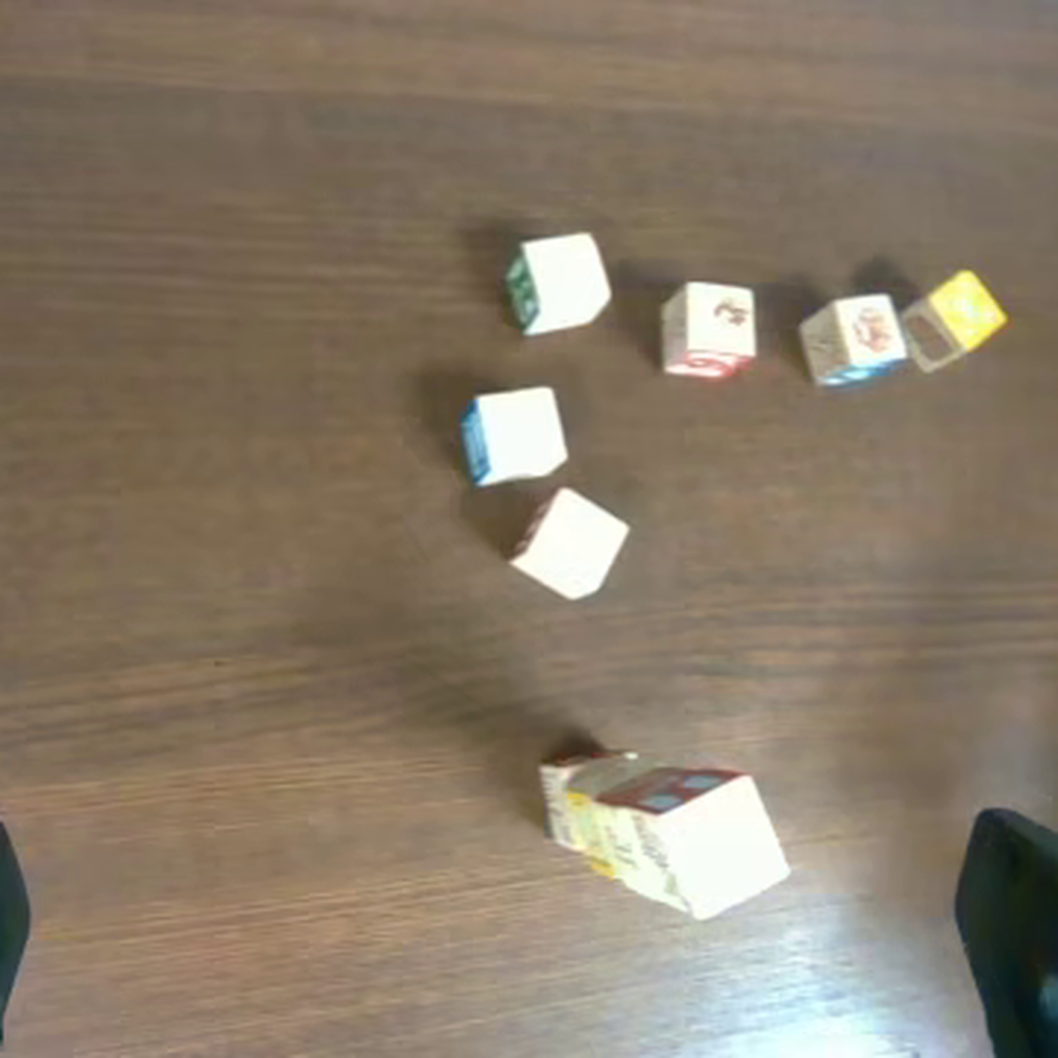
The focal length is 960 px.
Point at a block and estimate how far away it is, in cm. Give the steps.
Pixel: (559, 292)
Endpoints: (512, 294), (603, 271)
Span in pixels = sqrt((603 - 512)^2 + (294 - 271)^2) = 94 px
Real span: about 3.9 cm
Depth = focal length * real span / span in pixels = 960 * 3.9 / 94 = 39.8 cm
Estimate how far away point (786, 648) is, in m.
0.41
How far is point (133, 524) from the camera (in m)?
0.36
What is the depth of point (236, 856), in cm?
34.5
